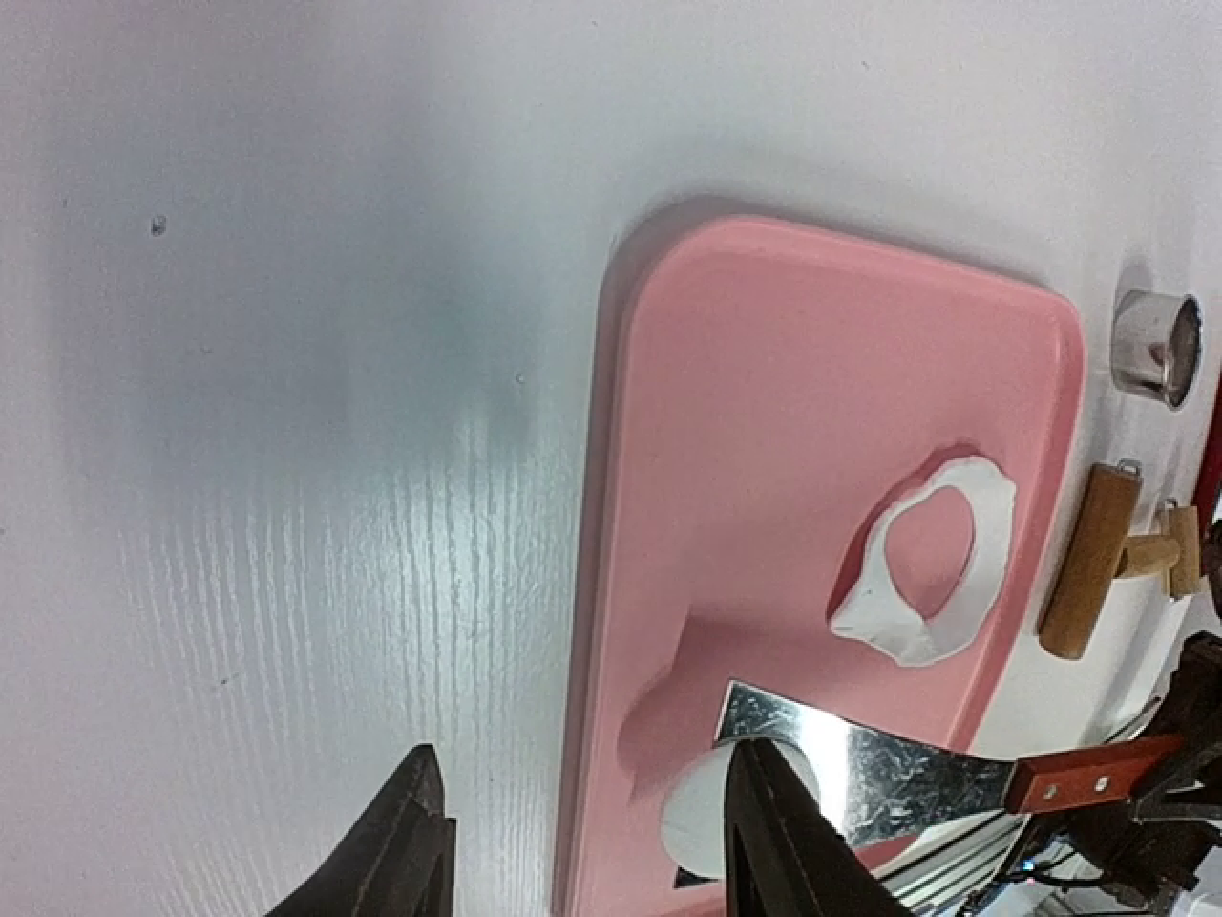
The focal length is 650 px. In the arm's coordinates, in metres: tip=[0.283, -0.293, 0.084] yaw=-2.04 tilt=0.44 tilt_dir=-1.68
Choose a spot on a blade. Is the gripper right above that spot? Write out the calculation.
Blade: at (888, 788)
Where the gripper would land: (468, 559)
Offset right in the image ≈ 0.122 m
Offset up in the image ≈ -0.092 m
Image right, in the arm's axes = (cos(yaw), sin(yaw)) = (cos(-2.04), sin(-2.04)) = (-0.452, -0.892)
Image up, in the arm's axes = (-sin(yaw), cos(yaw)) = (0.892, -0.452)
Move = offset right × image right + offset up × image up = 0.122 × (-0.452, -0.892) + (-0.092) × (0.892, -0.452) = (-0.137, -0.067) m
Target = tip + move = (0.283, -0.293) + (-0.137, -0.067) = (0.146, -0.360) m
Length of the move = √((-0.137)² + (-0.067)²) = 0.153 m
Lined up (within 0.02 m)? 0.153 ≥ 0.02, so no
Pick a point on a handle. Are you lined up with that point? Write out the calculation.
Handle: at (1096, 774)
Where the gripper would land: (468, 559)
Offset right in the image ≈ 0.214 m
Offset up in the image ≈ -0.107 m
Image right, in the arm's axes = (cos(yaw), sin(yaw)) = (cos(-2.04), sin(-2.04)) = (-0.452, -0.892)
Image up, in the arm's axes = (-sin(yaw), cos(yaw)) = (0.892, -0.452)
Move = offset right × image right + offset up × image up = 0.214 × (-0.452, -0.892) + (-0.107) × (0.892, -0.452) = (-0.192, -0.143) m
Target = tip + move = (0.283, -0.293) + (-0.192, -0.143) = (0.091, -0.436) m
Length of the move = √((-0.192)² + (-0.143)²) = 0.239 m
Lined up (within 0.02 m)? 0.239 ≥ 0.02, so no
